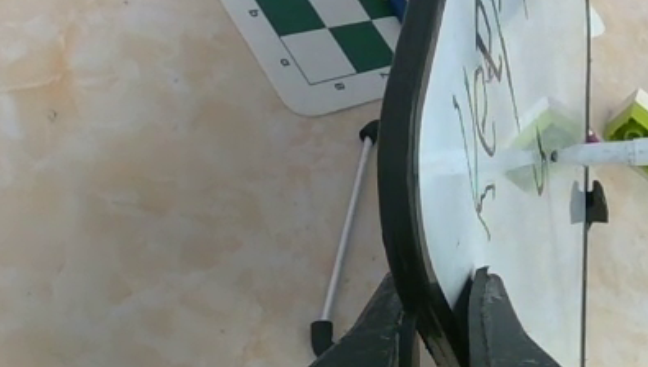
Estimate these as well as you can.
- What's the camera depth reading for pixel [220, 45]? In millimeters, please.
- Roughly 417 millimetres.
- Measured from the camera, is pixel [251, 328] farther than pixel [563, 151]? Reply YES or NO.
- YES
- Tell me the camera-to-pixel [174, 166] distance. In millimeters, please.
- It's about 367 millimetres away.
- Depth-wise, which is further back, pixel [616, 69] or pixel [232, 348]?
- Pixel [616, 69] is further.
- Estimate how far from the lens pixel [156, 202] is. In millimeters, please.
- 353 millimetres from the camera.
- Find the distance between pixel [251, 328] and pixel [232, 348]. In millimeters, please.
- About 14 millimetres apart.
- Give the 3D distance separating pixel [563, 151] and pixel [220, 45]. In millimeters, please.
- Approximately 215 millimetres.
